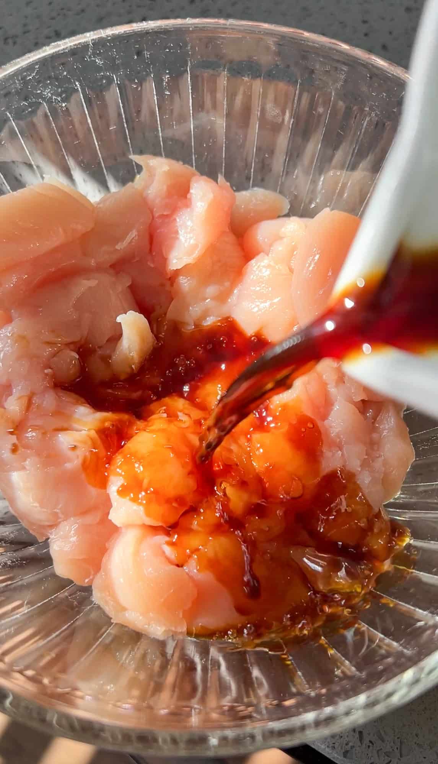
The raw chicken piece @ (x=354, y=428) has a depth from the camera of 11.2 inches.
